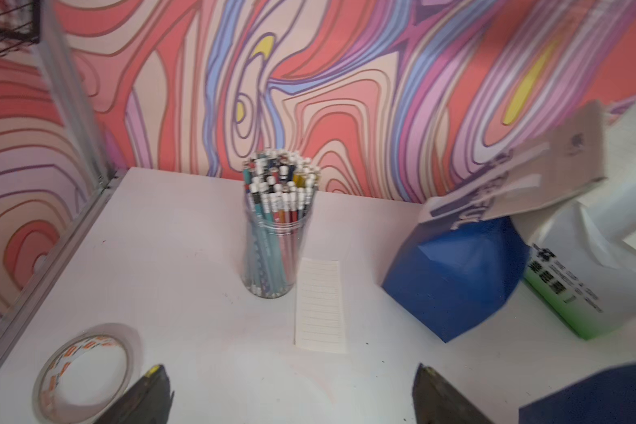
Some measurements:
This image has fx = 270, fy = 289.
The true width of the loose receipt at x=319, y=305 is 7 cm.
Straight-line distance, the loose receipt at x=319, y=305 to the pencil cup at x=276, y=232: 16 cm.
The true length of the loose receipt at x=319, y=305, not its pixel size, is 14 cm.
